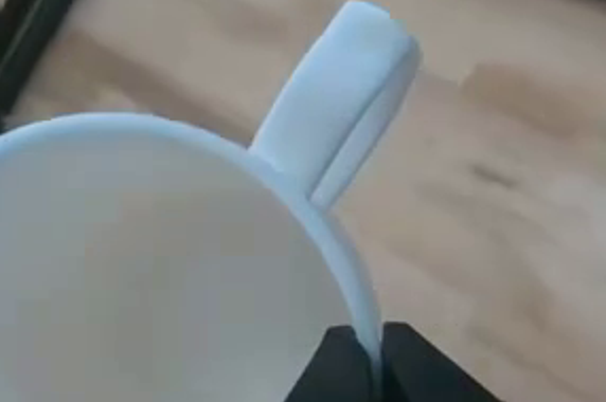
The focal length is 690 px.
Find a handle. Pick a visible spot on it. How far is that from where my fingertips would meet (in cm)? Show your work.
Where the fingertips would meet: at (358, 350), depth ≈ 10.9 cm
Handle: at (333, 100), depth ≈ 11.7 cm
Forward = object depth - fingertip depth = 11.7 - 10.9 = 0.8 cm
Right of the fingertips ≈ -0.3 cm
Down from the fingertips ≈ -4.1 cm
Total distance = √(forward² + right² + down²) = √(0.8² + (-0.3)² + (-4.1)²) = 4.2 cm
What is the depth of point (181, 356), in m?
0.144
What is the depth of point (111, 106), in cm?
65.8
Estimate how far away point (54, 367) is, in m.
0.140
